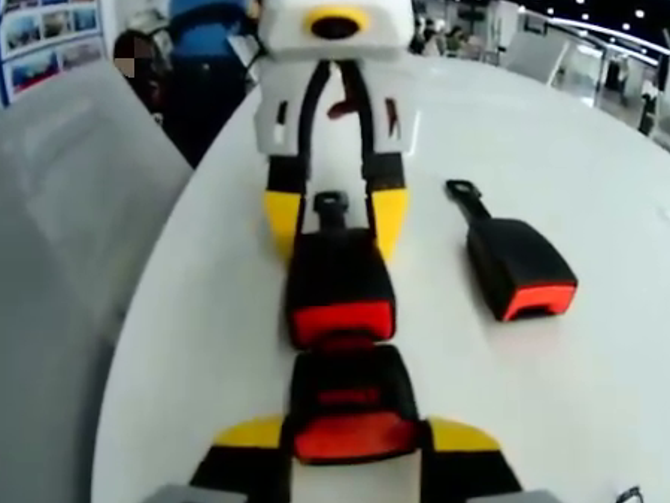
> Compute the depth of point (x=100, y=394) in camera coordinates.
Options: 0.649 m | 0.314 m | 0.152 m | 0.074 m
0.152 m
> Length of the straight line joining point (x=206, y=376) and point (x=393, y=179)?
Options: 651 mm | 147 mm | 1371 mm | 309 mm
147 mm
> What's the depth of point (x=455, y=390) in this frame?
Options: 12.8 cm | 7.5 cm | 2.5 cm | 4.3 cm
12.8 cm
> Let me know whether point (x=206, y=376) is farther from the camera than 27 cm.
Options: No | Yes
No
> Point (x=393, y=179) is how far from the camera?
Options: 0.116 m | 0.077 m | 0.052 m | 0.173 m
0.173 m
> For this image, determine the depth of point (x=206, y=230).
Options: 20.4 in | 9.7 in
9.7 in
